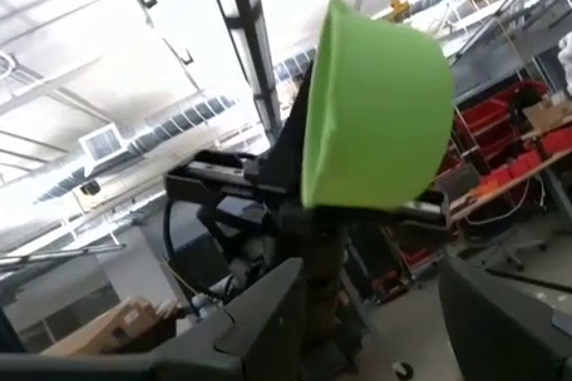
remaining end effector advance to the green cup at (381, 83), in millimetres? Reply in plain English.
Moving straight along its axis, the tool tip reaches the level of the green cup at (381, 83) after 50mm.

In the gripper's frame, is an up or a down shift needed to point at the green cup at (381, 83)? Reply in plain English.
In the gripper's own frame, pointing straight at the green cup at (381, 83) requires the gripper to move up.

